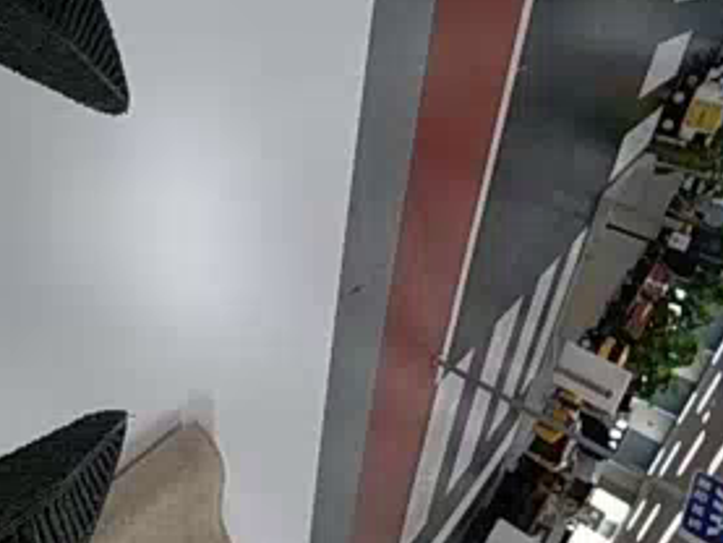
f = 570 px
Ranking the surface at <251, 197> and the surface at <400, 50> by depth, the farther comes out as the surface at <400, 50>.
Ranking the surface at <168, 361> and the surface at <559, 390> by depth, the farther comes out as the surface at <559, 390>.
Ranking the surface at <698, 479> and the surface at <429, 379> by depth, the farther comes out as the surface at <429, 379>.
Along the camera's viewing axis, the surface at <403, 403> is three hundred fifty-four centimetres out.
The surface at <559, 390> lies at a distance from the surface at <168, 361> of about eight hundred fifty-nine centimetres.
